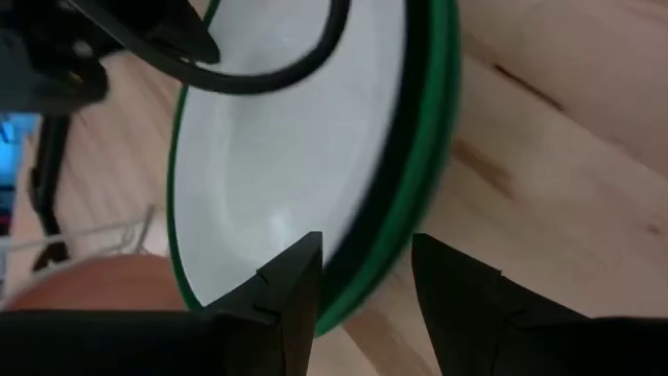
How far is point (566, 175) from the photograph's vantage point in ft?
0.495

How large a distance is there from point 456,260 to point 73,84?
0.580ft

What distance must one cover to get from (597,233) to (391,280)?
0.107 metres

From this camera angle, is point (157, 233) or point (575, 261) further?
point (157, 233)

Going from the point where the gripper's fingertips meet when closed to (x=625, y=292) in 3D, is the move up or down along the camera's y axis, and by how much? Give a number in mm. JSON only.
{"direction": "down", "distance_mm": 23}

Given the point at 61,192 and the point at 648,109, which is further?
the point at 61,192

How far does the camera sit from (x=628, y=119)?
0.137 meters

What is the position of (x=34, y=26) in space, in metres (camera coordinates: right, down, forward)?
(-0.131, -0.071, 0.145)

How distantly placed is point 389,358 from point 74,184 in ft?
2.003

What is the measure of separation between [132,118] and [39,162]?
349 millimetres

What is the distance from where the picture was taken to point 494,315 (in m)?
0.060

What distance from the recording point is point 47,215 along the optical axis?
2.100 ft

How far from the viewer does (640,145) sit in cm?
13.6

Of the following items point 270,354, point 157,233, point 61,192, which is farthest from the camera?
point 61,192

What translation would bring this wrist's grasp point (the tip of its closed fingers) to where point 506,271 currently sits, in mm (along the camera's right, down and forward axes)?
(74, 21, 58)

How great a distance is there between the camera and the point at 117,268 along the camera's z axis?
309 mm

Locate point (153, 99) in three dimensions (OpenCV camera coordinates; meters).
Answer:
(-0.211, -0.105, 0.387)

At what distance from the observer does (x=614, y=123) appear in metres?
0.140

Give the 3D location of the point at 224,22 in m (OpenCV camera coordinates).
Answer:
(-0.083, -0.124, 0.247)

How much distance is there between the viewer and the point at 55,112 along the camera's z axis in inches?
6.40

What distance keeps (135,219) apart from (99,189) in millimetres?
132

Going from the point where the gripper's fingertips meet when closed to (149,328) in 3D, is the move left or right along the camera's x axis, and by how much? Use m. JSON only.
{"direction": "left", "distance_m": 0.029}

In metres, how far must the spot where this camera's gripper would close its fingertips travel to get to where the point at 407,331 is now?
0.117

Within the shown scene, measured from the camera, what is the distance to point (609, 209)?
0.142 meters

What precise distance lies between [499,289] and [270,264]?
0.050 metres

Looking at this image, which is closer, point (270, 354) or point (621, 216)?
point (270, 354)

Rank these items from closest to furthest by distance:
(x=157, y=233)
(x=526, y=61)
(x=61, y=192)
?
(x=526, y=61), (x=157, y=233), (x=61, y=192)
